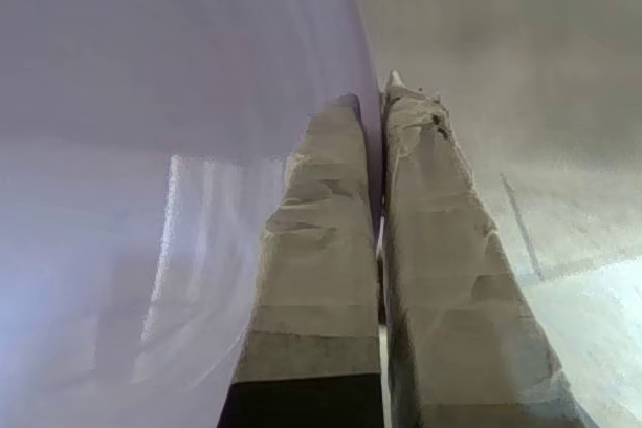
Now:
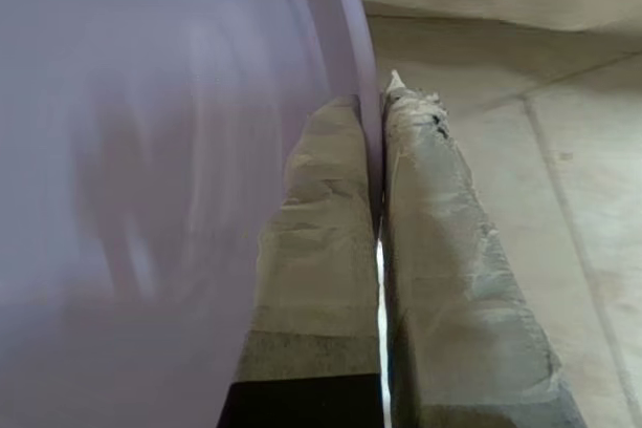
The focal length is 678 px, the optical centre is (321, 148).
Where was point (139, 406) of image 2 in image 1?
out of view
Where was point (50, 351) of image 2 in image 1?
out of view
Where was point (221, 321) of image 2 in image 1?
out of view
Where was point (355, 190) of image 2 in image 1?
on the gripper
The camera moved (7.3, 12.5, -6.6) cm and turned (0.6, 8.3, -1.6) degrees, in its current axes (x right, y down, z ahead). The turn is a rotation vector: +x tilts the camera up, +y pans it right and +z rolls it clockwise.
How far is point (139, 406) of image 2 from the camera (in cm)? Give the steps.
Same point in image 1: out of view, so can't triangulate
Depth ≈ 17.1 cm
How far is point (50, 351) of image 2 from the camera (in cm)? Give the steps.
Same point in image 1: out of view, so can't triangulate
Depth ≈ 18.1 cm
